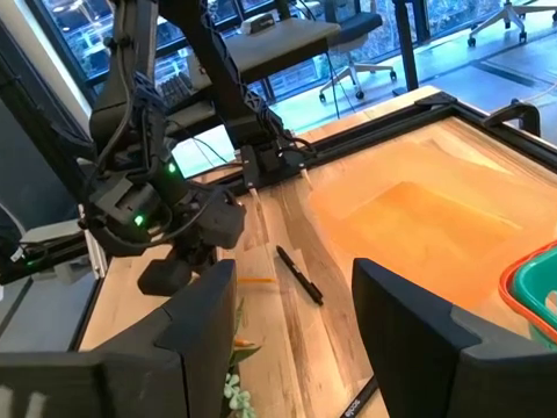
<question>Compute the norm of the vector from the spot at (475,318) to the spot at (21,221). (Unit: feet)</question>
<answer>Around 5.6ft.</answer>
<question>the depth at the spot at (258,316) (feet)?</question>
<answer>1.6ft.</answer>
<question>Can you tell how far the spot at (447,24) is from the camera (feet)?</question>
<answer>Roughly 11.3ft.</answer>
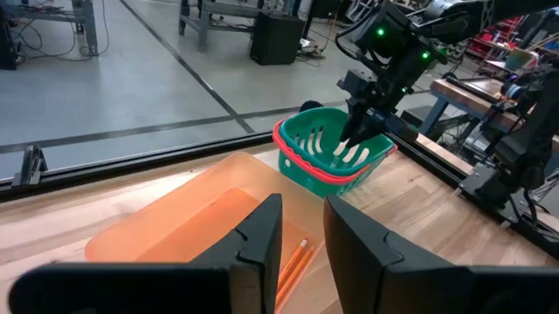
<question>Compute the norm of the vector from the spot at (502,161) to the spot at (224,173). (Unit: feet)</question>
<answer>Around 1.9ft.</answer>
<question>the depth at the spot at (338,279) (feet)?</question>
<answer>0.3ft.</answer>
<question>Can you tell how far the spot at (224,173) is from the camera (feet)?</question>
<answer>Roughly 1.4ft.</answer>
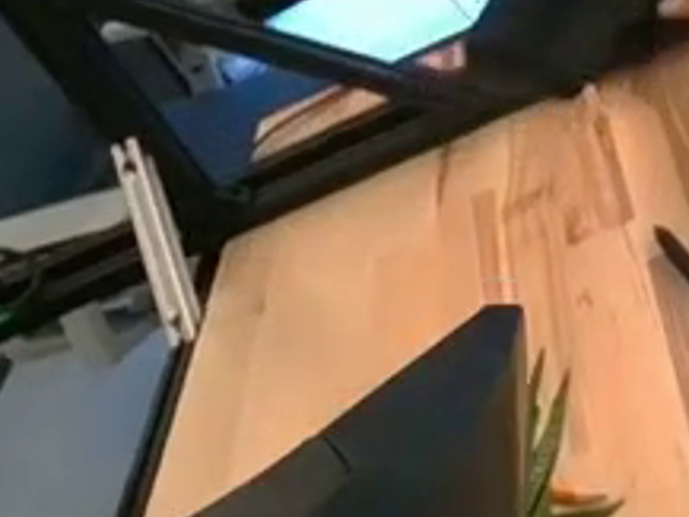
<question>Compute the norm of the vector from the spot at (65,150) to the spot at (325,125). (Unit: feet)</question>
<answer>Around 3.5ft.</answer>
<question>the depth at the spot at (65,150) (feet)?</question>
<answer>6.1ft.</answer>
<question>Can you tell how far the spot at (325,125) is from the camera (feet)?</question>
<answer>Roughly 2.9ft.</answer>
